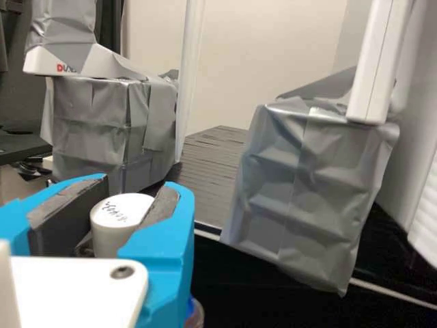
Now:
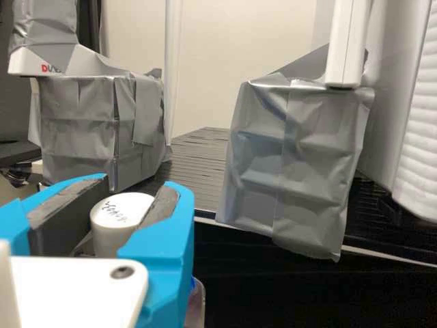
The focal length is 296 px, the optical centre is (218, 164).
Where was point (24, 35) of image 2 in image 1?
[41, 34]
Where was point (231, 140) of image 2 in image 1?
[242, 162]
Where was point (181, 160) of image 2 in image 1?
[191, 163]
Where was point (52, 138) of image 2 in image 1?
[63, 138]
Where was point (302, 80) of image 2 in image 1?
[322, 109]
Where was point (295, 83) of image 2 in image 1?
[314, 111]
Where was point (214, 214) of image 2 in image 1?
[219, 231]
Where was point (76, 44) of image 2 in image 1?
[94, 43]
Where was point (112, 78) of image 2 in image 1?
[126, 84]
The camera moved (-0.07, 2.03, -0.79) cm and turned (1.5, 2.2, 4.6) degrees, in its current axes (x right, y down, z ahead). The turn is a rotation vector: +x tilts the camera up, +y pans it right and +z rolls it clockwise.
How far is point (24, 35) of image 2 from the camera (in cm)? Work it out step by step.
Same point in image 1: (41, 34)
Lens distortion: small
Corrected for the turn = (41, 34) rotated by (-1.5, -2.2, -4.6) degrees = (17, 55)
Disparity in y = 55 − 35 = 20 px
Pixels from centre = 55 − 164 = -109 px
Depth = (focal length × move down − pixels from centre × move ahead) ÷ disparity = (296 × 2.03 − (-109) × (-0.79)) ÷ 20 = (600.88 − 86.11) ÷ 20 = 514.77 ÷ 20 = 25.7 cm
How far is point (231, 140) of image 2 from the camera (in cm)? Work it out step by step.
Same point in image 1: (242, 162)
Lens distortion: small
Corrected for the turn = (242, 162) rotated by (-1.5, -2.2, -4.6) degrees = (231, 168)
Disparity in y = 168 − 140 = 28 px
Pixels from centre = 168 − 164 = 4 px
Depth = (focal length × move down − pixels from centre × move ahead) ÷ disparity = (296 × 2.03 − 4 × (-0.79)) ÷ 28 = (600.88 − (-3.16)) ÷ 28 = 604.04 ÷ 28 = 21.6 cm
